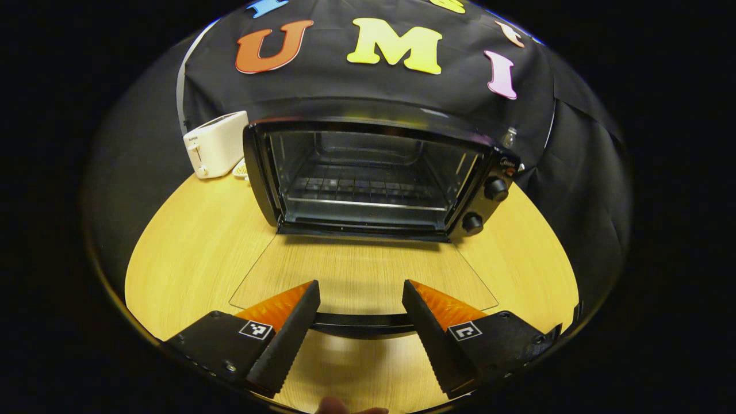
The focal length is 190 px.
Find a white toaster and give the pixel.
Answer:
[215,144]

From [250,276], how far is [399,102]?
2.128 ft

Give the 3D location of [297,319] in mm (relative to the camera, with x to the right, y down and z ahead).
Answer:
(-44, 77, 91)

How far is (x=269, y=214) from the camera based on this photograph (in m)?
0.233

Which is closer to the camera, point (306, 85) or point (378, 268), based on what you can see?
point (378, 268)

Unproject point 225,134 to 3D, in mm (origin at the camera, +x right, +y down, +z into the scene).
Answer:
(-355, -222, 320)

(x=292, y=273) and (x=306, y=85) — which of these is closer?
(x=292, y=273)

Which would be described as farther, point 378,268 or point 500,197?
point 378,268

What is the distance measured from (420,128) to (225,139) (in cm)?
45.4

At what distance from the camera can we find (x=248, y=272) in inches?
8.22

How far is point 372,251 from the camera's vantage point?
26.7cm

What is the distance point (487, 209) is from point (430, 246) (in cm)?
11.4

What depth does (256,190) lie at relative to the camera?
20.2 centimetres

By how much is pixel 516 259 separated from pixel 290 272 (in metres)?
0.404

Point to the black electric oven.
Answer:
(374, 172)

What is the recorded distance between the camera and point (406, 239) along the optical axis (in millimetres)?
260

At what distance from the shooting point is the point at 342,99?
488 millimetres

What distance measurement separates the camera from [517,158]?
156 mm

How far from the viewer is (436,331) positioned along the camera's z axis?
0.074 meters
